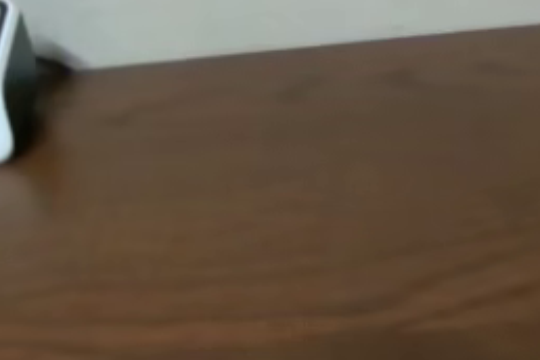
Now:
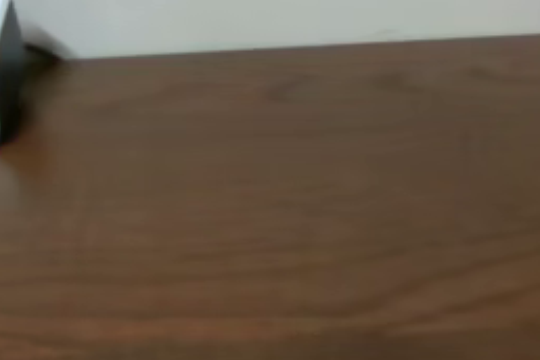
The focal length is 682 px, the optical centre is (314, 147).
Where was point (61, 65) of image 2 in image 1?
[73, 76]
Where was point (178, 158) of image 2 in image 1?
[191, 163]
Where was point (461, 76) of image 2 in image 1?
[471, 69]
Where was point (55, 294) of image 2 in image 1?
[74, 303]
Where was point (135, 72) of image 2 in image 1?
[145, 80]
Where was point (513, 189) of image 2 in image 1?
[528, 180]
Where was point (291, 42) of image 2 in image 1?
[300, 44]
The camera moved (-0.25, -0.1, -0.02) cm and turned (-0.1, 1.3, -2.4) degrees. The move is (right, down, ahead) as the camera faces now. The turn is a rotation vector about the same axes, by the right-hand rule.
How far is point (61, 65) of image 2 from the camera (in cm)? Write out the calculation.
In image 1: (73, 76)
Lens distortion: small
With the camera's turn undone = (73, 76) rotated by (0.1, -1.3, 2.4) degrees = (59, 64)
Parallax in x = 59 − 61 = -2 px, too small to triangulate
Depth ≈ 57.4 cm
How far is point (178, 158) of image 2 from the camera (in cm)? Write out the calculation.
In image 1: (191, 163)
Lens distortion: small
With the camera's turn undone = (191, 163) rotated by (0.1, -1.3, 2.4) degrees = (174, 156)
Parallax in x = 174 − 178 = -4 px, too small to triangulate
Depth ≈ 44.5 cm
